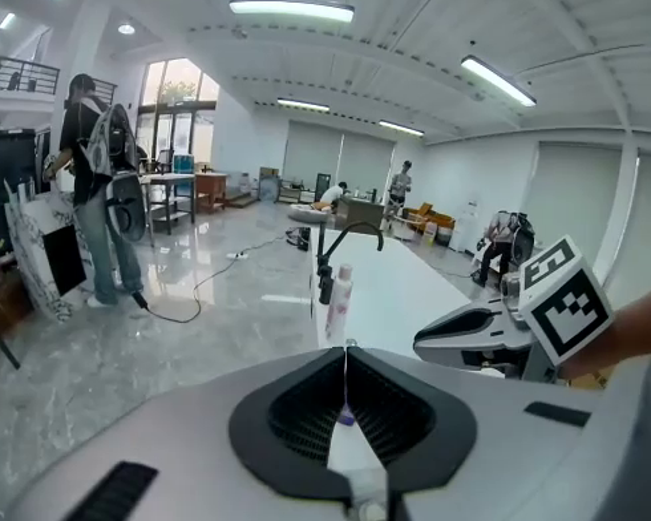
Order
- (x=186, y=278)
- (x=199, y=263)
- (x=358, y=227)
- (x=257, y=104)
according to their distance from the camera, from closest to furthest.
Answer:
(x=186, y=278)
(x=199, y=263)
(x=358, y=227)
(x=257, y=104)

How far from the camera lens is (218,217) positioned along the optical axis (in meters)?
3.415

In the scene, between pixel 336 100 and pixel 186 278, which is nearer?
pixel 186 278

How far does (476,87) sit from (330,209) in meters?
3.525

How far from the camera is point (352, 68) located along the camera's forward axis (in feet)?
7.871

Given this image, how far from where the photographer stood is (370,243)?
1.432 m

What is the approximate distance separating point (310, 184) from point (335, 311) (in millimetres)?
4957

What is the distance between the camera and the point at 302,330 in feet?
4.338

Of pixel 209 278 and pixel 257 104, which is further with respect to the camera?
pixel 257 104

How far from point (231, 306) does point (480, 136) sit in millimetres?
5406

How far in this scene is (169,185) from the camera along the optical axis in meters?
2.147

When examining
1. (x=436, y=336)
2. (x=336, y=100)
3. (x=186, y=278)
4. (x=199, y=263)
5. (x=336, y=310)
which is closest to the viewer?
(x=436, y=336)

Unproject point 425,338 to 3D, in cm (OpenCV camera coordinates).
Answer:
(11.8, 9.5, 21.5)

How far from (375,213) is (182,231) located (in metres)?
2.666

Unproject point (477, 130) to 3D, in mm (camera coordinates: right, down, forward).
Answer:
(3232, -2761, 3083)

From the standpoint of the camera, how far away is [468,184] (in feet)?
11.972

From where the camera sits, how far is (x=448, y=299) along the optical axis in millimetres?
822

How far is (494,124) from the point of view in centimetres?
265.4

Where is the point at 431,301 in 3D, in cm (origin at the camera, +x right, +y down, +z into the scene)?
(45.5, 18.2, 79.6)

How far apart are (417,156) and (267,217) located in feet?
13.691

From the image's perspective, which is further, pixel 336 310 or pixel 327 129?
pixel 327 129

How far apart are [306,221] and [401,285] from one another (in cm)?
335.3

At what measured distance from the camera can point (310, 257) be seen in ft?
8.080
